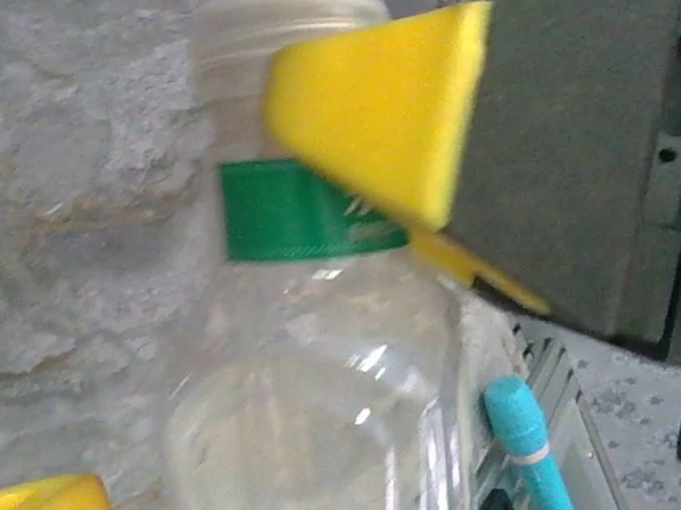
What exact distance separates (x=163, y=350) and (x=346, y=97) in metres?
0.252

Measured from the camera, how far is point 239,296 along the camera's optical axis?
11.1cm

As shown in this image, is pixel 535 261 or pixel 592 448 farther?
pixel 592 448

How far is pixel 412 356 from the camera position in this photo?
0.114 meters

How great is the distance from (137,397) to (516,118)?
266 millimetres

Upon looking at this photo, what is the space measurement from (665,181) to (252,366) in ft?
0.240

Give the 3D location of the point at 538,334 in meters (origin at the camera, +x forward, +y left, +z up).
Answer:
(0.670, -0.219, -0.088)

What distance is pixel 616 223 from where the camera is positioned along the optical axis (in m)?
0.092

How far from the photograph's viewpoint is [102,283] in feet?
1.008

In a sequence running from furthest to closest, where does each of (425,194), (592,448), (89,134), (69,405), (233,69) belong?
1. (592,448)
2. (89,134)
3. (69,405)
4. (233,69)
5. (425,194)

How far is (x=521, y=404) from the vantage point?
1.658ft

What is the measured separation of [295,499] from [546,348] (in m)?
0.613

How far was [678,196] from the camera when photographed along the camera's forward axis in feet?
0.317

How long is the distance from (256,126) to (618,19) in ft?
0.198

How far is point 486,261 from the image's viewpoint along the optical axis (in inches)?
3.62

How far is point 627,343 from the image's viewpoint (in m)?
0.099

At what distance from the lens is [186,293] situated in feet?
1.115

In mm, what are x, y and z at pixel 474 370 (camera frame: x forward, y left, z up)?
(529, -116, -101)

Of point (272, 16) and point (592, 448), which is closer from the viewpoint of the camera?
point (272, 16)

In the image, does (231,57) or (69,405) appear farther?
(69,405)

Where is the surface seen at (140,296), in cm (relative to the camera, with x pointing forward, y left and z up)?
(32.0, 9.8, -2.1)

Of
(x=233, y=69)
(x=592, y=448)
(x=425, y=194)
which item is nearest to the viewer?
(x=425, y=194)

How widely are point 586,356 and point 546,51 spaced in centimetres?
64.5
